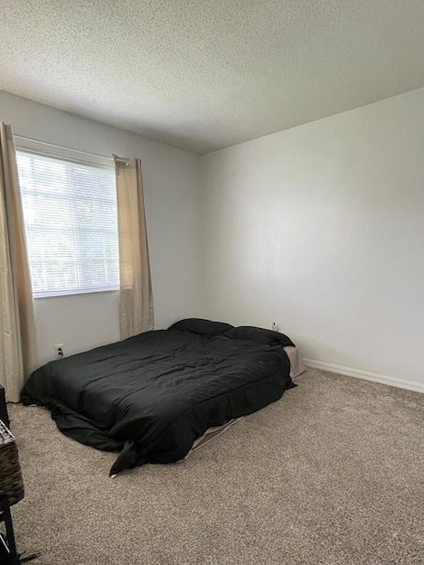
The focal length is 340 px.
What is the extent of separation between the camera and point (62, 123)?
10.9ft

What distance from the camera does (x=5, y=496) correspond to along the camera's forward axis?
0.91 m

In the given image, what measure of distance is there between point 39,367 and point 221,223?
2760mm

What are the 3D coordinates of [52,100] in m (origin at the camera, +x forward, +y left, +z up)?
(3.12, 1.38, 1.54)

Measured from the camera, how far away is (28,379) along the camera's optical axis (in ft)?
9.51

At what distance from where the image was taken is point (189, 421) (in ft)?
6.84

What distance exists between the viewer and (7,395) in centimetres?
277

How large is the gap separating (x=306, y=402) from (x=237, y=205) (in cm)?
256

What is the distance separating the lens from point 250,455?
6.73 ft

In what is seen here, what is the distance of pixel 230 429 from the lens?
92.8 inches

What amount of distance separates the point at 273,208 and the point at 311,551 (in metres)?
3.36

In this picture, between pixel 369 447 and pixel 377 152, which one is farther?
pixel 377 152

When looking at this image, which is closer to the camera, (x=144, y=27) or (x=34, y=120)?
(x=144, y=27)

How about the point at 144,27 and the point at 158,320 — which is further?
the point at 158,320

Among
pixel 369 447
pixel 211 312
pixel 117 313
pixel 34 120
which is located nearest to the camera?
pixel 369 447

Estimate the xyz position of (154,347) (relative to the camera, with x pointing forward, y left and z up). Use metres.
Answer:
(3.43, 0.60, -0.69)

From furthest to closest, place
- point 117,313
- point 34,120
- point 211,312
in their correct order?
point 211,312 → point 117,313 → point 34,120

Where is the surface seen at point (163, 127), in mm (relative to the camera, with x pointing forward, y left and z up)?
(3739, 513, 1587)

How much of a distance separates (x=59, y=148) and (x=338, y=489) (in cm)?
353

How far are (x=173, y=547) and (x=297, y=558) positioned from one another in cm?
54

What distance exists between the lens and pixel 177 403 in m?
2.14

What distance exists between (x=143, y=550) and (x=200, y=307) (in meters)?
3.48

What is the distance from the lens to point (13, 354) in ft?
9.25
